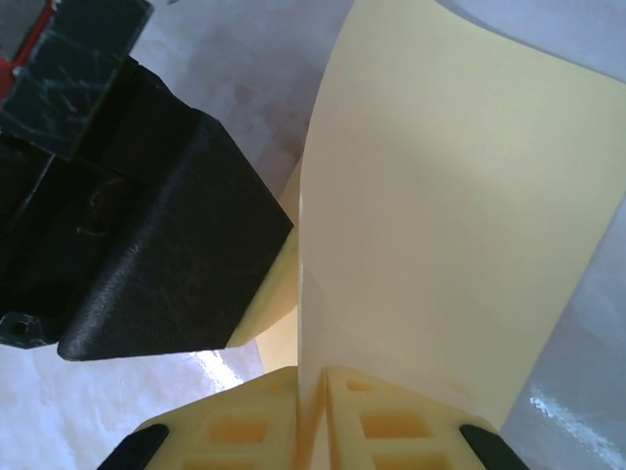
the paper at column 440, row 215 depth from viewpoint: 12.3 cm
closer: the surface at column 121, row 206 or the surface at column 541, row 285: The surface at column 121, row 206
distant one of the surface at column 40, row 448, the surface at column 331, row 335: The surface at column 40, row 448
